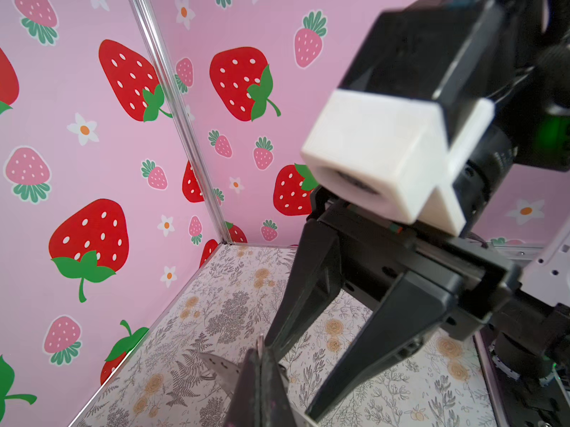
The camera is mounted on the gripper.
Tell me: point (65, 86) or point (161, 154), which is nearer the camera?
Point (65, 86), it seems.
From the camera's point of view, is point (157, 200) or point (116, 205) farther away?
Point (157, 200) is further away.
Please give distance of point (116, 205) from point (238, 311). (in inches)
They're about 16.0 inches apart.
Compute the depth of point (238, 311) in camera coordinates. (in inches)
24.3 inches, roughly.
